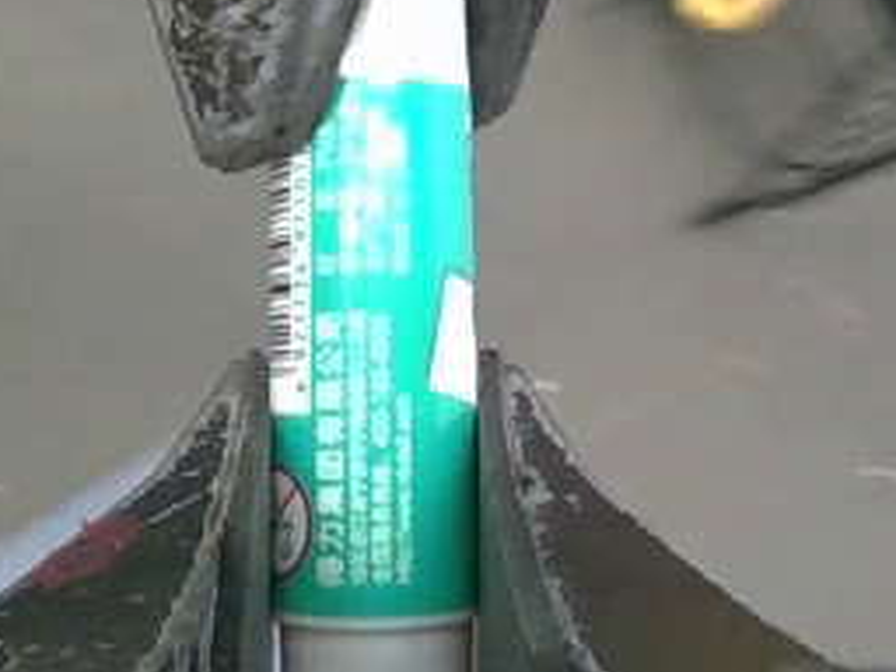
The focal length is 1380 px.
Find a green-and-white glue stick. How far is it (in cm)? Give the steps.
Position in the image: (372, 246)
Edge pixels: (271, 381), (474, 381)
Apparent size = 474 − 271 = 203 px
True size ≈ 1.8 cm
Depth = focal length × true size / apparent size = 1380 × 1.8 / 203 = 12.2 cm
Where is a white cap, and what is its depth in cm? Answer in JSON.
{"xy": [411, 22], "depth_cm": 12.6}
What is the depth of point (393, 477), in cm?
10.9
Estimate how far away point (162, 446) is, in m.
0.451
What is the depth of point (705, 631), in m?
0.080
